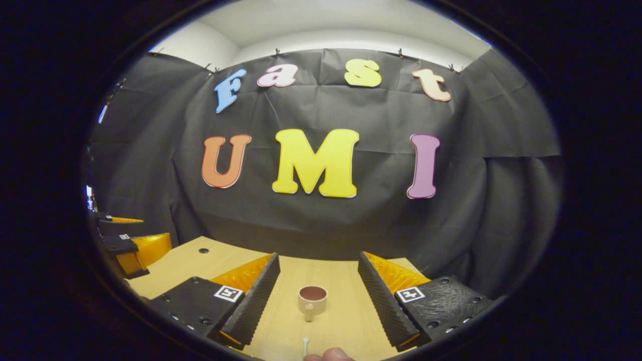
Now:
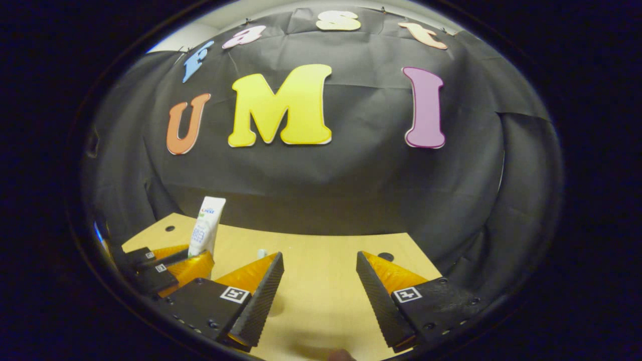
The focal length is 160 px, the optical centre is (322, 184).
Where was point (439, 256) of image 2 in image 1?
[431, 274]
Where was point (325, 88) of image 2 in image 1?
[354, 154]
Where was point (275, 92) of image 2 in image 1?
[315, 152]
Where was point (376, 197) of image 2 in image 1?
[384, 234]
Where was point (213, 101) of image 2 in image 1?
[255, 145]
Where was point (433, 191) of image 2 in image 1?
[425, 227]
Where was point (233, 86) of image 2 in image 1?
[277, 137]
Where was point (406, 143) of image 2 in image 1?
[407, 196]
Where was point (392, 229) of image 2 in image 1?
[395, 255]
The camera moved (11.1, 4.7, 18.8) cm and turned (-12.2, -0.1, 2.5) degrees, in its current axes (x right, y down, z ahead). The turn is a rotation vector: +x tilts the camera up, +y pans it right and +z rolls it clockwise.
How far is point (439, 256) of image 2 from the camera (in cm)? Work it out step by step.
Same point in image 1: (431, 274)
Lens distortion: too large to triangulate
Depth ≈ 52.5 cm
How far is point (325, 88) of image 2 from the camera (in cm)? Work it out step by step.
Same point in image 1: (354, 154)
Lens distortion: too large to triangulate
Depth ≈ 40.0 cm
